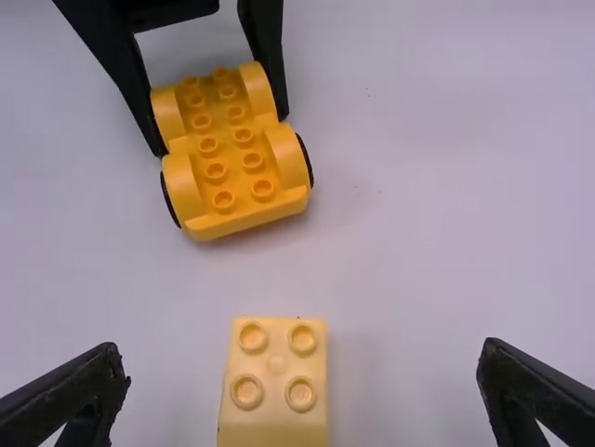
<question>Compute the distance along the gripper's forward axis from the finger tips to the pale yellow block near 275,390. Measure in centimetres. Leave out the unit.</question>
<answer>0.6</answer>
